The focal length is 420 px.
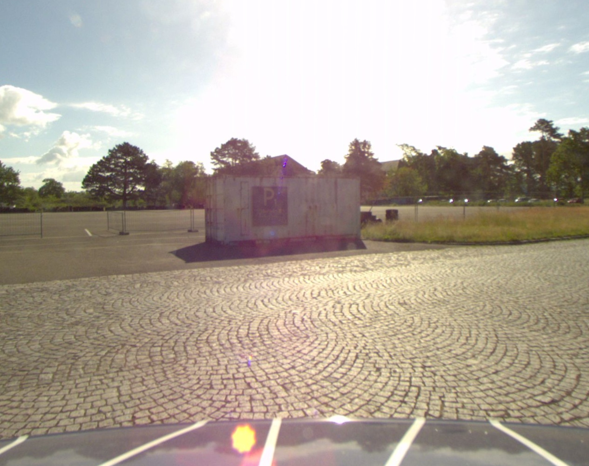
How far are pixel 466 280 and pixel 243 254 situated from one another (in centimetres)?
714

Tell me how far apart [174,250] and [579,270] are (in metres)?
11.9

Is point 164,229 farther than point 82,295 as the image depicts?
Yes

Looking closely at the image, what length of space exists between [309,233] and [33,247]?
10727 mm

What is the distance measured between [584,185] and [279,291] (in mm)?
71181

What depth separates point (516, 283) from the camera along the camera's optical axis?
8.93 meters

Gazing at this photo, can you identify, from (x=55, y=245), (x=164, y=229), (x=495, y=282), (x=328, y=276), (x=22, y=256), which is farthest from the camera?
(x=164, y=229)

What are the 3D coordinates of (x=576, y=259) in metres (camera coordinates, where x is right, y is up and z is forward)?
(7.62, -0.70, 11.95)

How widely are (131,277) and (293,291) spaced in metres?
4.23

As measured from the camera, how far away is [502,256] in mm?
13473

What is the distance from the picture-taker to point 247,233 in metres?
15.7

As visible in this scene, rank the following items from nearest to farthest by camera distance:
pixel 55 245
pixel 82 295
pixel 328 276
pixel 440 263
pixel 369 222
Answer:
1. pixel 82 295
2. pixel 328 276
3. pixel 440 263
4. pixel 55 245
5. pixel 369 222

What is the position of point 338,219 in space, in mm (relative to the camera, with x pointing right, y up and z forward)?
(1717, 587, 17535)

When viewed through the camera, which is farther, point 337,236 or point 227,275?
point 337,236

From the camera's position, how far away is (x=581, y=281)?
9.00m

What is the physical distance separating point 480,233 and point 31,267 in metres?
16.3

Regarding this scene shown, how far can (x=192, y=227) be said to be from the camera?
26.1 metres

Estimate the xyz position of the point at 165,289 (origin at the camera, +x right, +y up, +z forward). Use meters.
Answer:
(-2.66, -1.13, 8.61)

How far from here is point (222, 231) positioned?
51.3 feet

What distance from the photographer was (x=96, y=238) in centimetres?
1952

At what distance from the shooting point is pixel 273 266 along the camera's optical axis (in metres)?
11.7

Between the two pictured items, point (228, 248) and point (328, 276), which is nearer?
point (328, 276)

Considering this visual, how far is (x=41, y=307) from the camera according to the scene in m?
7.18
